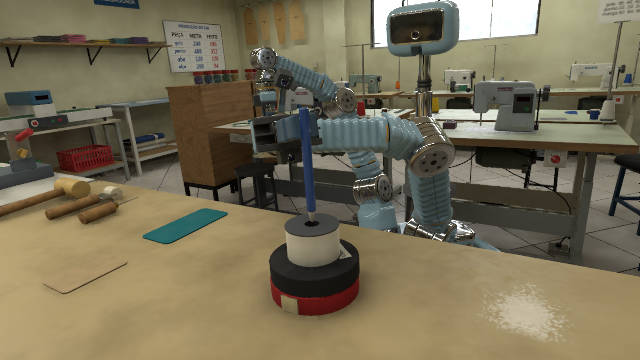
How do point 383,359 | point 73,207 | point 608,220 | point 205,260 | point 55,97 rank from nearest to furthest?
point 383,359, point 205,260, point 73,207, point 608,220, point 55,97

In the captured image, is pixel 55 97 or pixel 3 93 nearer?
pixel 3 93

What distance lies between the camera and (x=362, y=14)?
207.33 inches

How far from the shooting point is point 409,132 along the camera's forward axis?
704 mm

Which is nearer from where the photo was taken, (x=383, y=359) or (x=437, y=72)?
(x=383, y=359)

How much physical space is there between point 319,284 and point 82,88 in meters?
5.011

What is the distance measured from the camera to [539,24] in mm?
4266

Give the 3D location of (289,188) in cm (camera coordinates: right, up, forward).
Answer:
(-25.2, -7.0, 305.9)

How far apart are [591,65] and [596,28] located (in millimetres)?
559

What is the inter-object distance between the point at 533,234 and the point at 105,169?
13.677ft

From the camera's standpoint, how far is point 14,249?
684 mm

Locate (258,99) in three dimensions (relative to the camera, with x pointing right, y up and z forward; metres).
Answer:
(-0.197, 0.258, 1.185)

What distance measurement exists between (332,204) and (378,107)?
95.91 inches

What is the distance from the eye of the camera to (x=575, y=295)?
0.460m

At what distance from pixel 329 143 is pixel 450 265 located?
0.285m

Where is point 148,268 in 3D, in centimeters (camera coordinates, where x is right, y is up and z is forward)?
(-27.2, -14.1, 58.7)

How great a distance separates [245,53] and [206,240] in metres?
6.372

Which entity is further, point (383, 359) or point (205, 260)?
point (205, 260)

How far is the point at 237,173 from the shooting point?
105.39 inches

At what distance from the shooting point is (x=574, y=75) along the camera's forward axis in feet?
12.786

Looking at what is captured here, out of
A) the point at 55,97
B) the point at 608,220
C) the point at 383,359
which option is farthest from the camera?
the point at 55,97

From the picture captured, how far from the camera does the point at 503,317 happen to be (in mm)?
429

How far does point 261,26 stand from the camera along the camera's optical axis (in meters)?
6.081
